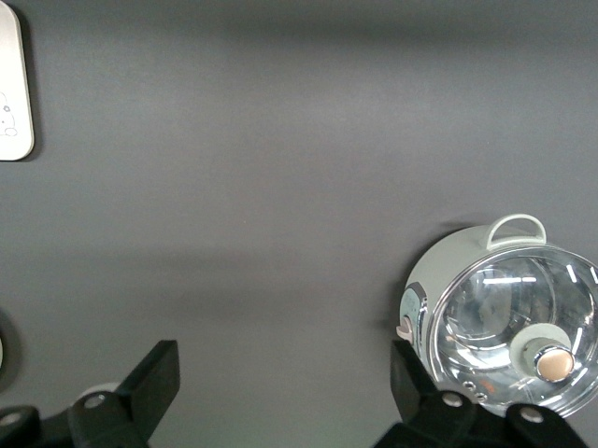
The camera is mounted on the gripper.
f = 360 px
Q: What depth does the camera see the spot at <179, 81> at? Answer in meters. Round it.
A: About 0.52 m.
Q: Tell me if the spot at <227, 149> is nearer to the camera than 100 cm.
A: Yep.
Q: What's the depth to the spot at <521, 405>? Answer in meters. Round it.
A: The depth is 0.11 m.
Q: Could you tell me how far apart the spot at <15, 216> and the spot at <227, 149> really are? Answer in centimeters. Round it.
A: roughly 35 cm
